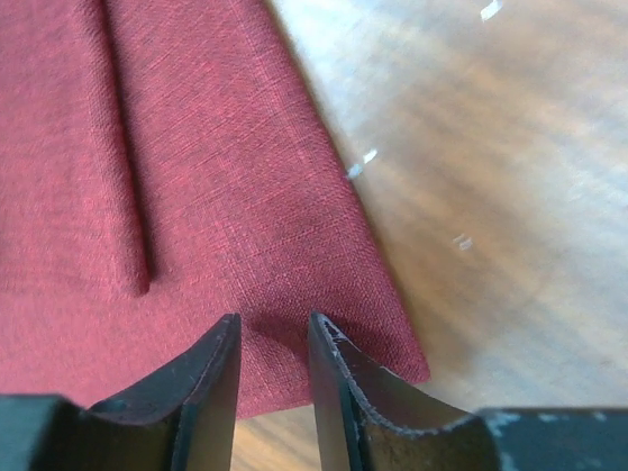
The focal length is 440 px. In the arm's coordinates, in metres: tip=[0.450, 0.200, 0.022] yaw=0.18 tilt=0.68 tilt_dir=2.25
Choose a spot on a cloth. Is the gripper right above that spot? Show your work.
Cloth: at (127, 179)
Spot straight below the gripper: (277, 319)
Offset right in the image: about -0.056 m
Offset up in the image: about 0.046 m
Image right, in the arm's axes = (cos(yaw), sin(yaw)) = (cos(0.18), sin(0.18)) = (0.984, 0.179)
Image up, in the arm's axes = (-sin(yaw), cos(yaw)) = (-0.179, 0.984)
Move = offset right * image right + offset up * image up = -0.056 * (0.984, 0.179) + 0.046 * (-0.179, 0.984) = (-0.063, 0.035) m
Goal = tip + move = (0.450, 0.200) + (-0.063, 0.035) = (0.387, 0.235) m
Length of the move = sqrt((-0.063)^2 + 0.035^2) = 0.072 m
Lined up (within 0.02 m)? 0.072 >= 0.02, so no
